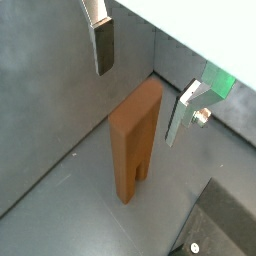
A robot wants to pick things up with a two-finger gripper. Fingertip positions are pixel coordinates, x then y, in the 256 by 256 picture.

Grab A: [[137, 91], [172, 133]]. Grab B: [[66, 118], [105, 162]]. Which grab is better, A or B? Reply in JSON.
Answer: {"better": "A", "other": "slips"}

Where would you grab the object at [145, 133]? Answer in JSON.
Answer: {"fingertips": [[98, 144], [167, 110]]}

